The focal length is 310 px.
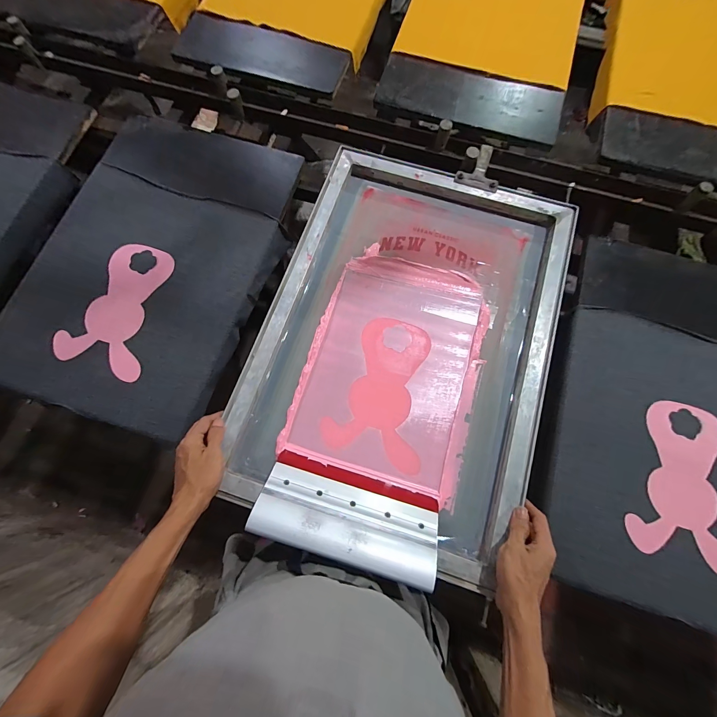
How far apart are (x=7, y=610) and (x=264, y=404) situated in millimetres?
947

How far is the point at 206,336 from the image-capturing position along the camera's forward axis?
543 millimetres

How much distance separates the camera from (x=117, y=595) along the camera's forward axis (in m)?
0.32

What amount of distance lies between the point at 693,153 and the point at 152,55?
1.28 metres

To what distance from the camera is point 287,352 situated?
537 millimetres

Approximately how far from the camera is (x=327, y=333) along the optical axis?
21.32 inches

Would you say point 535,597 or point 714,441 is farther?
point 714,441

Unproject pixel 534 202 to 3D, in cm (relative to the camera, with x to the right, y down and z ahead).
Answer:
(33.2, -29.4, 58.7)

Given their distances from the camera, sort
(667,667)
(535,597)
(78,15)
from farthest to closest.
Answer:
(667,667) > (78,15) > (535,597)

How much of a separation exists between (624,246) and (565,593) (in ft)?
4.76

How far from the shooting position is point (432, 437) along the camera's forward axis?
49.9 centimetres

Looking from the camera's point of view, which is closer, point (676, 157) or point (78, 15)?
point (676, 157)

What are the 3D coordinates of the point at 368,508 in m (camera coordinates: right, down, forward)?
(0.014, 0.214, 0.443)

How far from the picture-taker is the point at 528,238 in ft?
1.97

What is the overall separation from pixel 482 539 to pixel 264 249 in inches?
24.19

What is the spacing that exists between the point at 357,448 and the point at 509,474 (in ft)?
0.77

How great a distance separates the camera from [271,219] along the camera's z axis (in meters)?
0.60

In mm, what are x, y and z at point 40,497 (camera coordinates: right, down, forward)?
(-1291, 563, 1261)

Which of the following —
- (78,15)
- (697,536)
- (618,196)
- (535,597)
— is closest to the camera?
(535,597)

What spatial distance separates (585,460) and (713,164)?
68.0 cm

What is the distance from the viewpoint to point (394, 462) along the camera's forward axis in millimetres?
497

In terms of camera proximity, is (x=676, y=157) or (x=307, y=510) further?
(x=676, y=157)

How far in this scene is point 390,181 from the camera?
2.023ft
